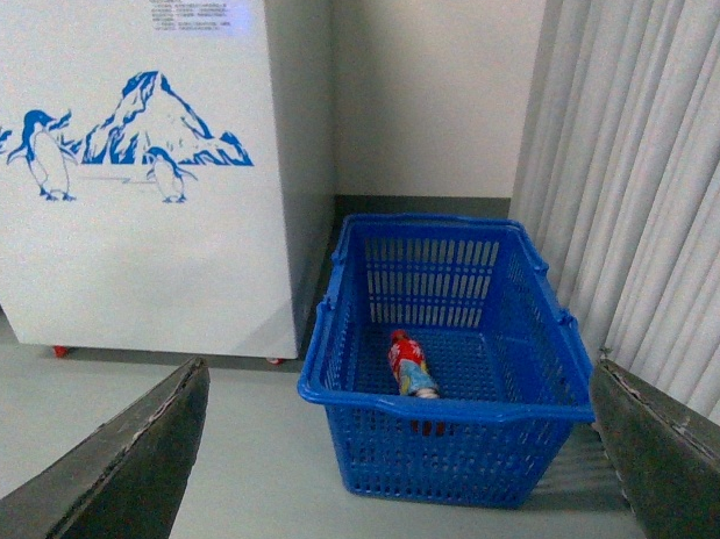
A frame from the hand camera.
<question>What's the depth of the spot at (136, 156) in this frame?</question>
<answer>The spot at (136, 156) sits about 610 millimeters away.</answer>
<question>Is the spot at (637, 112) in front of the spot at (535, 199), as seen from the camera?</question>
<answer>yes</answer>
<question>The spot at (639, 332) or the spot at (513, 388): which one is farther away from the camera?</question>
<answer>The spot at (513, 388).</answer>
<question>What's the distance to the spot at (140, 466) from the camera position?</question>
<answer>Estimated at 74 millimeters.</answer>
<question>How far does the spot at (672, 293) lie from the point of view of this shot?</question>
<answer>Close to 545 millimeters.</answer>
